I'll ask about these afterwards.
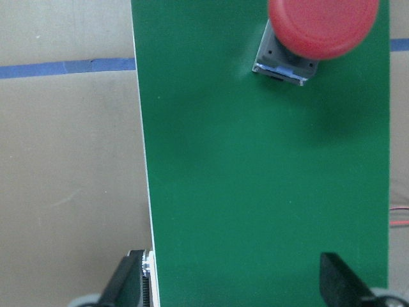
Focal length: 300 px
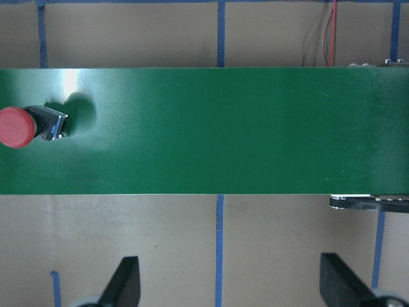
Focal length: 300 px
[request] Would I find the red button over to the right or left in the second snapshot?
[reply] left
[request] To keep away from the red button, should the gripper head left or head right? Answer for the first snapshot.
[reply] left
